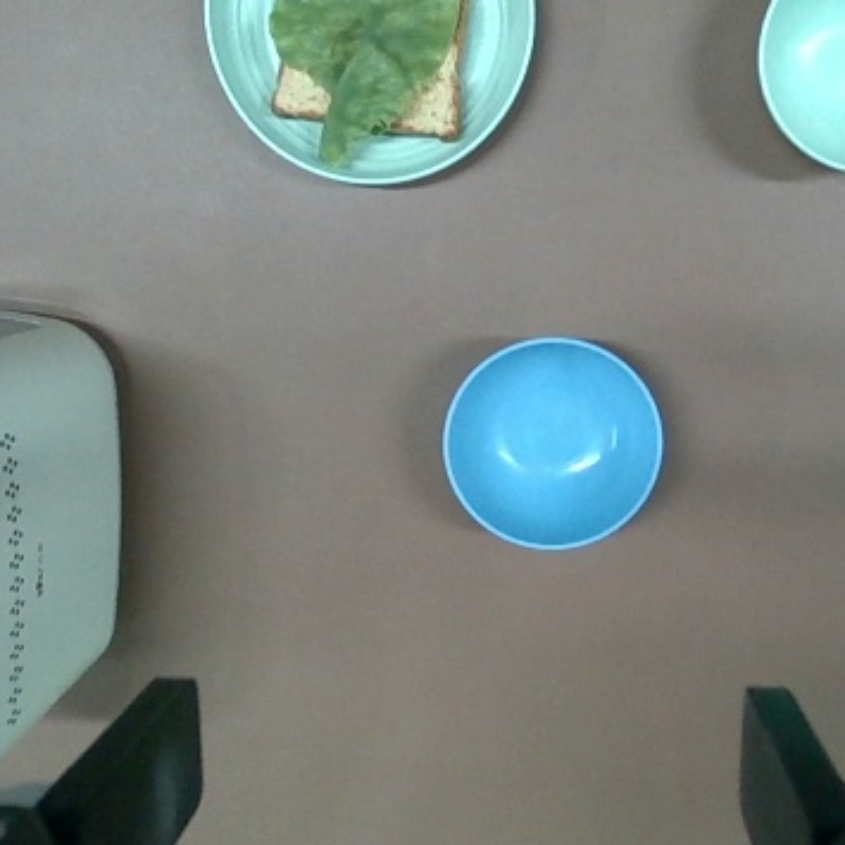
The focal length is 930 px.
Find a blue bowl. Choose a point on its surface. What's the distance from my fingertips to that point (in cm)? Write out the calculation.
Where the fingertips would meet: at (473, 737), depth ≈ 16.4 cm
Blue bowl: at (553, 427), depth ≈ 61.9 cm
Forward = object depth − fingertip depth = 61.9 − 16.4 = 45.5 cm
Right of the fingertips ≈ 2.5 cm
Down from the fingertips ≈ -3.6 cm
Straight-line distance = √(forward² + right² + down²) = √(45.5² + 2.5² + (-3.6)²) = 45.7 cm
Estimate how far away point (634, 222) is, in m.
0.60
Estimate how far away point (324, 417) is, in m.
0.63
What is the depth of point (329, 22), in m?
0.55
